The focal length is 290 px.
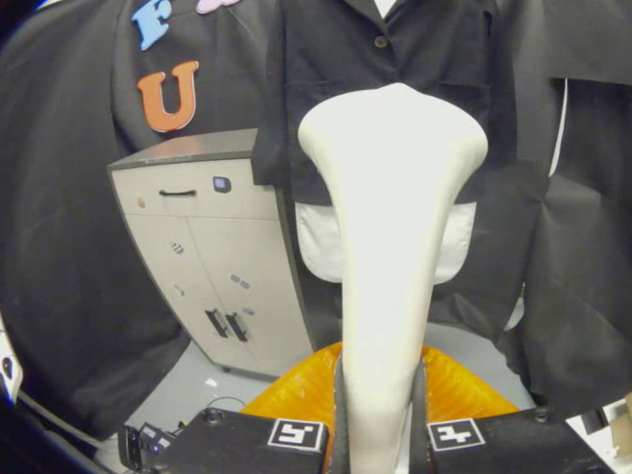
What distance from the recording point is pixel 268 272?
69.2 cm

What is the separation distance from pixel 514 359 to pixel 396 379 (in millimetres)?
1212

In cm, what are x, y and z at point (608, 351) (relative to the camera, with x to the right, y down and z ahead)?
(77.5, 39.7, 43.7)

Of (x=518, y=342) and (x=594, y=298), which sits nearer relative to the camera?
(x=594, y=298)

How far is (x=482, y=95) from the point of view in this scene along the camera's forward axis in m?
0.363

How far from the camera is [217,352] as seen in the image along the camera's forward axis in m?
1.027

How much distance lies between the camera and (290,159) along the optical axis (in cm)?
49.7

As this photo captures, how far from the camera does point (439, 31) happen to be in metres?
0.327

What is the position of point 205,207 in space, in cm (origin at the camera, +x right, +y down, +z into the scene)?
(-25.2, -7.1, 62.5)

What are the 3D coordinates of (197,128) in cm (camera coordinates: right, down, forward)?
(-47.3, -45.3, 98.1)

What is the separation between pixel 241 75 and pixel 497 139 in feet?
2.777

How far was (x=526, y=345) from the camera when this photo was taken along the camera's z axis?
0.831m

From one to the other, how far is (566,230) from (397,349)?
0.917 m

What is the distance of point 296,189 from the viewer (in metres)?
0.515

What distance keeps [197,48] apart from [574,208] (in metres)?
1.434

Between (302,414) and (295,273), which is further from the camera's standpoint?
(295,273)

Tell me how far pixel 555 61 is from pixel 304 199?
880 mm

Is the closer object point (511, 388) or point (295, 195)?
point (295, 195)

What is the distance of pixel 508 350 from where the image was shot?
95.3 cm

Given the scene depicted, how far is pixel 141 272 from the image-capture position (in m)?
1.036

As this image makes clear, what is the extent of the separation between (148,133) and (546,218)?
1567 mm

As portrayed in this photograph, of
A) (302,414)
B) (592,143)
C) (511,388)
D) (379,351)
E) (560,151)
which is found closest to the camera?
(302,414)

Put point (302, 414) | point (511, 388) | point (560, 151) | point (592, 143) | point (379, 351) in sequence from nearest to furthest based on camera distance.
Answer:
1. point (302, 414)
2. point (379, 351)
3. point (592, 143)
4. point (560, 151)
5. point (511, 388)
